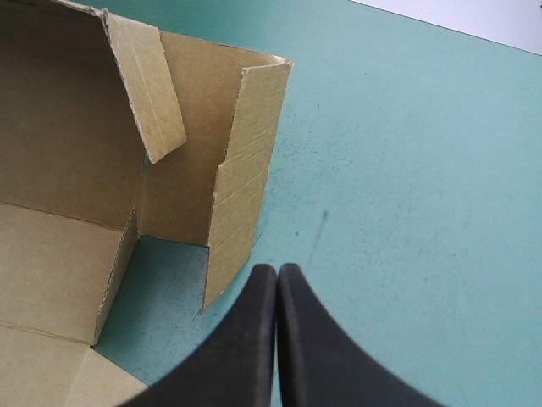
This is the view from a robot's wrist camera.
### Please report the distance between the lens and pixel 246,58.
316 millimeters.

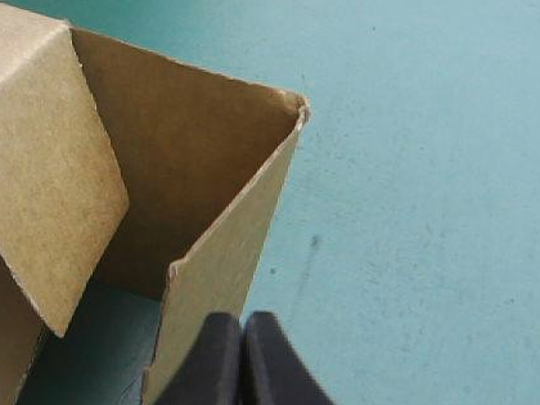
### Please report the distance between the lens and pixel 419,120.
497 millimeters.

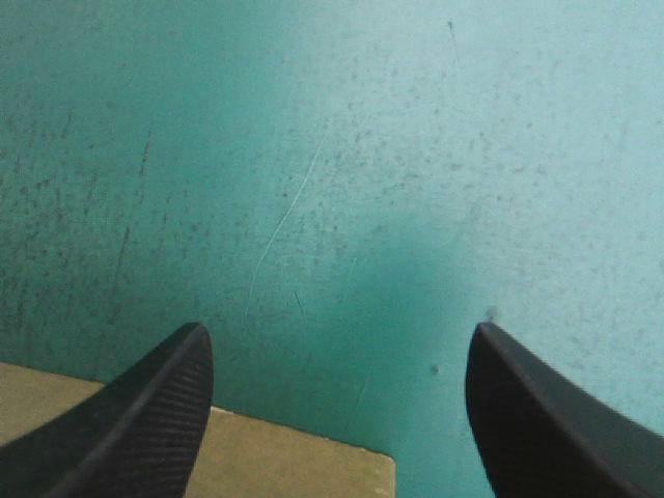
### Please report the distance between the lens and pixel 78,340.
280 millimeters.

